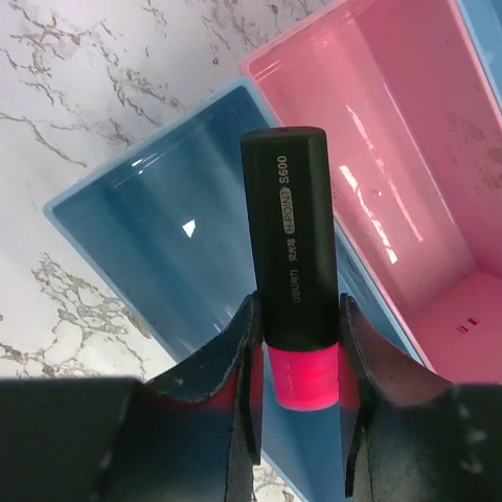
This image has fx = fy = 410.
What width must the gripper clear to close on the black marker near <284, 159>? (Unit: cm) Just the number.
2.4
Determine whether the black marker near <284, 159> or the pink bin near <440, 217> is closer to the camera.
black marker
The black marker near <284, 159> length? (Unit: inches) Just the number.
3.5
